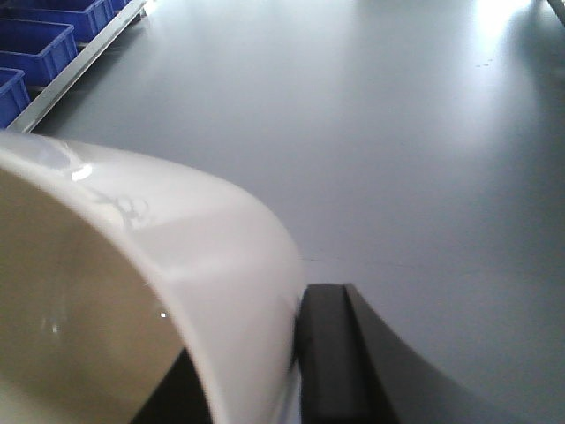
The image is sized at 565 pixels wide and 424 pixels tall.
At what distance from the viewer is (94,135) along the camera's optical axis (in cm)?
207.1

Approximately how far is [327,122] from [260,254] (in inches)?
70.70

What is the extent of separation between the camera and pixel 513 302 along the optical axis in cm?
116.5

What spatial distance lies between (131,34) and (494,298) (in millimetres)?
2702

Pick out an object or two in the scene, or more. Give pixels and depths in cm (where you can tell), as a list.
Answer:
- bin (133, 266)
- floor (397, 132): 174.0 cm

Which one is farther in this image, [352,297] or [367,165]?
[367,165]

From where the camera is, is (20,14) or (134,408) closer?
(134,408)

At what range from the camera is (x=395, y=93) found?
1.941 meters

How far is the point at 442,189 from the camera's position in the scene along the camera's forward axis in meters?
1.486

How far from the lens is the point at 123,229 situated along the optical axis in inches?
2.92

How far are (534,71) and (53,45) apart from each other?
7.082 ft

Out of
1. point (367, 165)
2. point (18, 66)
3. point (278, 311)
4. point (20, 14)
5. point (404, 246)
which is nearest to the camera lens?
point (278, 311)

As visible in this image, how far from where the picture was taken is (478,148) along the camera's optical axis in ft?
5.255

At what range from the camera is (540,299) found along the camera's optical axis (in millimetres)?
1162

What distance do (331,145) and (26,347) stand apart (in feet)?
5.358

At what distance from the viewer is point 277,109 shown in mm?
1990

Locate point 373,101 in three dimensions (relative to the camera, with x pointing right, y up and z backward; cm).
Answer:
(41.2, 42.2, -192.0)

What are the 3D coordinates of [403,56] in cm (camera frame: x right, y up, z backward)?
(60.6, 69.1, -215.9)
